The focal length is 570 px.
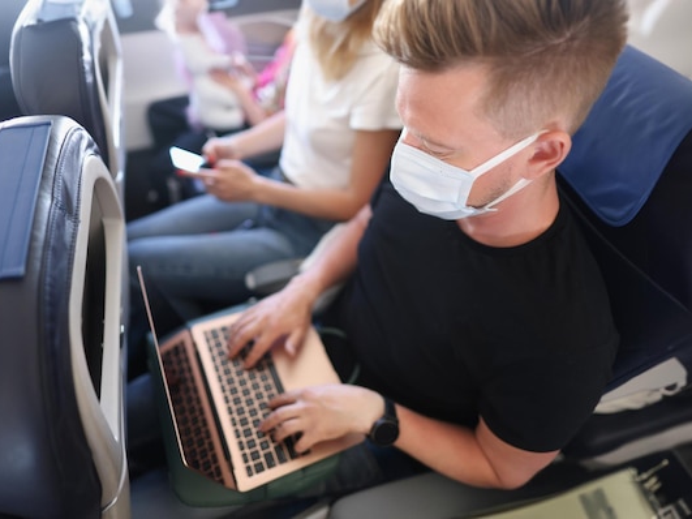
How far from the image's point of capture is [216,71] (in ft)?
6.45

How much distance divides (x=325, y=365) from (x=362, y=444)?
17cm

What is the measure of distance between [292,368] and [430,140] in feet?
1.76

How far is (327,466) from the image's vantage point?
971 millimetres

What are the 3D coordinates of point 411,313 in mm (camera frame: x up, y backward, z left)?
(-100, -1054, -120)

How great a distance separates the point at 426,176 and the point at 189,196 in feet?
4.39

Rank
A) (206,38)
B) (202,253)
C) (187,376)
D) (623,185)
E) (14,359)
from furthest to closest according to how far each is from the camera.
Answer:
(206,38) > (202,253) > (187,376) > (623,185) > (14,359)

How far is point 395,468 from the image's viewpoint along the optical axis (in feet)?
3.64

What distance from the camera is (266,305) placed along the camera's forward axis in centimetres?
119

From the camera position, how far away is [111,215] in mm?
944

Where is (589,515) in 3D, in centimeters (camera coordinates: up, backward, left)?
(-42, -95, -40)

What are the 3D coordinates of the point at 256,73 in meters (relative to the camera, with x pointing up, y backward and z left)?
(0.70, -2.15, 0.34)

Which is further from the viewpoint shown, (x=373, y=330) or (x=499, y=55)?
(x=373, y=330)

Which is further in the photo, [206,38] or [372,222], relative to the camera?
[206,38]

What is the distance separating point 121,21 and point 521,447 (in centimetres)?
195

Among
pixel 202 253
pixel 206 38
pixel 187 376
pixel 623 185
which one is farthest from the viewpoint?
pixel 206 38

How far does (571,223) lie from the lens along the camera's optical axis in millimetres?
935

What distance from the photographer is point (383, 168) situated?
4.25ft

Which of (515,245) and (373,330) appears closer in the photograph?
(515,245)

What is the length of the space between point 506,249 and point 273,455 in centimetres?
52

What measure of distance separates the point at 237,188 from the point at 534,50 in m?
0.84

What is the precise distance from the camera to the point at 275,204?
1.40 meters

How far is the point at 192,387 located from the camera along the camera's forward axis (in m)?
1.10
